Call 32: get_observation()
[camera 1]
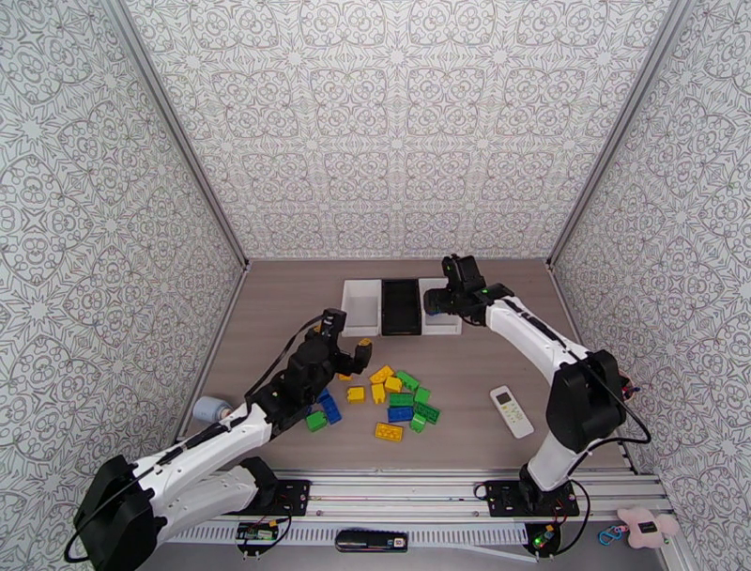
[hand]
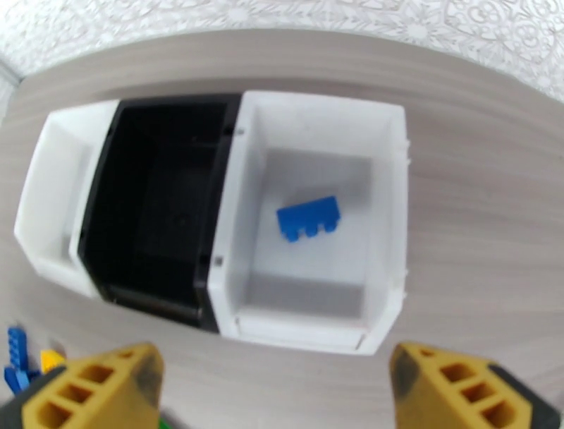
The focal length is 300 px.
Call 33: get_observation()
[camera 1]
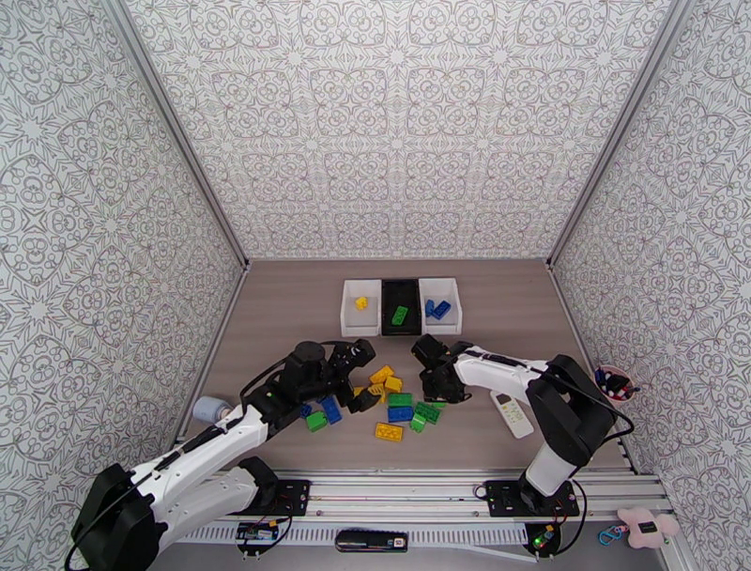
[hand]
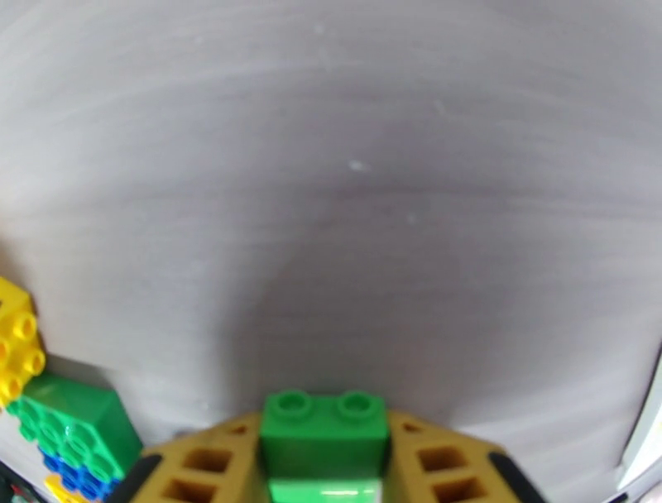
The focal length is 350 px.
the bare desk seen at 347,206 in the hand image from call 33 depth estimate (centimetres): 7
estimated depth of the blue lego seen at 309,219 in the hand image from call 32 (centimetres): 22
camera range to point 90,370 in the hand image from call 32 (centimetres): 7
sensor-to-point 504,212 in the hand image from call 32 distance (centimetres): 24
